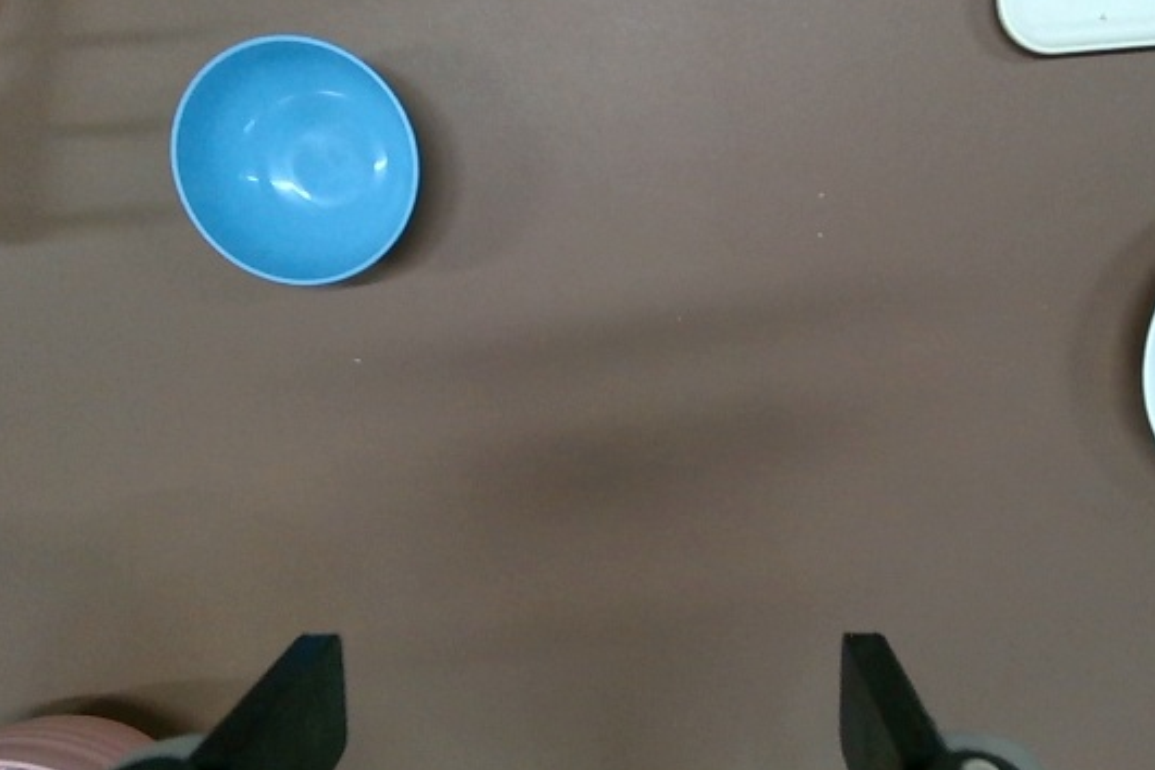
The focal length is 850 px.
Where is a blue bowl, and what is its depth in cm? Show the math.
Pixel: (296, 155)
Edge pixels: (295, 35), (295, 283)
Size in the image = 283 - 35 = 248 px
Physical size ≈ 13.8 cm
Depth = focal length × physical size / size in the image = 850 × 13.8 / 248 = 47.3 cm
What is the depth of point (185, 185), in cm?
46.8
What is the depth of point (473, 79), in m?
0.502
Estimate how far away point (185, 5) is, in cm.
49.0
